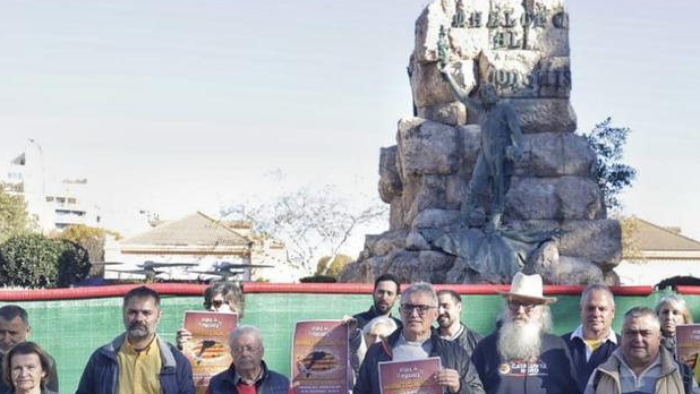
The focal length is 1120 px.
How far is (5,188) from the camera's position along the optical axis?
228 ft

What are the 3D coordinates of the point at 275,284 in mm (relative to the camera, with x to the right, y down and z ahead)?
(-626, 744, 9469)

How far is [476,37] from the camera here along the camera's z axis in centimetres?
1936

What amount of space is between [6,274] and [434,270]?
2670cm

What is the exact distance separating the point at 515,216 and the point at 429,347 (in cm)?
1229

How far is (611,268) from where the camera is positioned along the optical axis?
18684 millimetres

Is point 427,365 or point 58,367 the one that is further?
point 58,367

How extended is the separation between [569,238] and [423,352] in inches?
486

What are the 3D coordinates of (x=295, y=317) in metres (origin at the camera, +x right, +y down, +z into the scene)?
(-0.45, 1.00, 9.26)

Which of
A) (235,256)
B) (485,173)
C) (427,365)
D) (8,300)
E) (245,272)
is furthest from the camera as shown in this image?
(235,256)

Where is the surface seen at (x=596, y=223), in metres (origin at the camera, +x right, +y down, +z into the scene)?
(4.03, 0.44, 18.23)

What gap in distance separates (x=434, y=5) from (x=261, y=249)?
38.3 metres

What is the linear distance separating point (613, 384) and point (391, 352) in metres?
1.20

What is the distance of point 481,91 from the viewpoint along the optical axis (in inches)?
709

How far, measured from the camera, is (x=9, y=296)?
8.86 meters

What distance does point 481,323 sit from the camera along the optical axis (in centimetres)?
948

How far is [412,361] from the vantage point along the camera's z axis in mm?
5780

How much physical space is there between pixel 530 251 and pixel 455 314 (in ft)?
36.6

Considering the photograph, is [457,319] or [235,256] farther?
[235,256]

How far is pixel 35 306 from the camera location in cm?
893

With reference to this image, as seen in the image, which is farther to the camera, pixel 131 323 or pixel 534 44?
pixel 534 44

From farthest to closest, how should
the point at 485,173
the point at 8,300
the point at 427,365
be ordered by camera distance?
1. the point at 485,173
2. the point at 8,300
3. the point at 427,365

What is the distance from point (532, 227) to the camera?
18.0m
